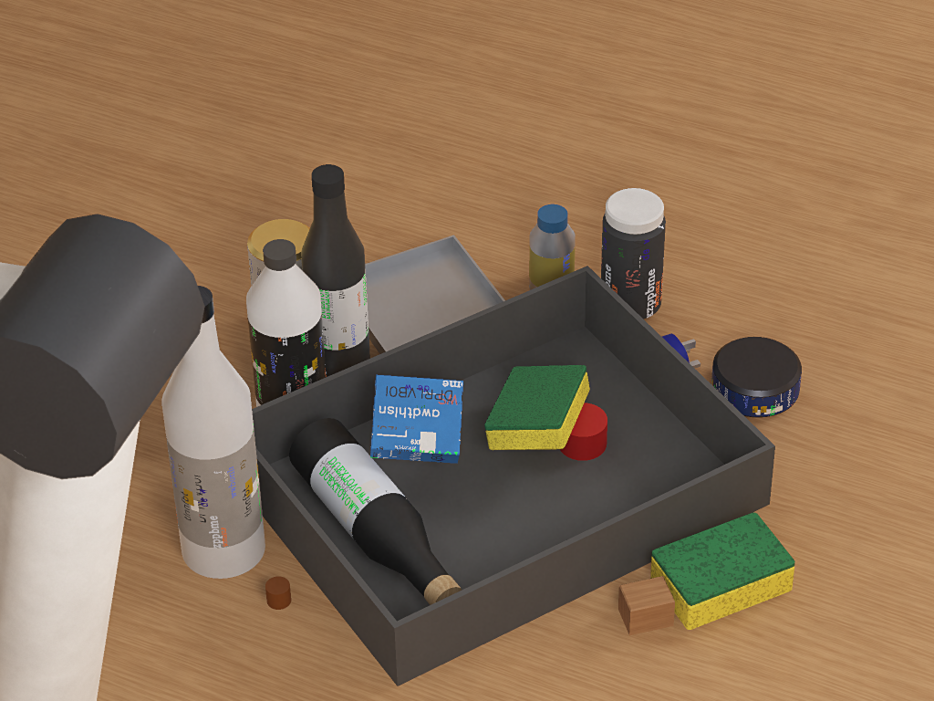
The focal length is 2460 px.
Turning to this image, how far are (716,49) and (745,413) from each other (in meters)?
0.606

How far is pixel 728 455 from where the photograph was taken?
7.515ft

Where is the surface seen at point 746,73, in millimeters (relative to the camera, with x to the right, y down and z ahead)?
(314, -311, 2767)

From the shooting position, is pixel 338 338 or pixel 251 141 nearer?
pixel 338 338

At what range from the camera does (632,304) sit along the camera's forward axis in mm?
2437

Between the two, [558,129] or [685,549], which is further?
[558,129]

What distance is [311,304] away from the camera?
7.465ft

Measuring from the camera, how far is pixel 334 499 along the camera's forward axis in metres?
2.219

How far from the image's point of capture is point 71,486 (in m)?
1.500

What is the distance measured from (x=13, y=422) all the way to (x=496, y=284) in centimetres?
110.8

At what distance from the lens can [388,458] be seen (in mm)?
2248

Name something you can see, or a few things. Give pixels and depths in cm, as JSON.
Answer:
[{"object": "can", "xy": [757, 376], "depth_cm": 234.6}, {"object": "sponge", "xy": [723, 570], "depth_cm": 215.8}]

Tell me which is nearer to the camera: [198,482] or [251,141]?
[198,482]

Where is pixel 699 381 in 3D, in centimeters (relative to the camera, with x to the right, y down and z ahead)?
(21.5, 2.8, 228.6)

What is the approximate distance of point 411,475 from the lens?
230.0 cm

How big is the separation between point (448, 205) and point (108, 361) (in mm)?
1214

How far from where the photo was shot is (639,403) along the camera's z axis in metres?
2.367

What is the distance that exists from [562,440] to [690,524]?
14.0 cm
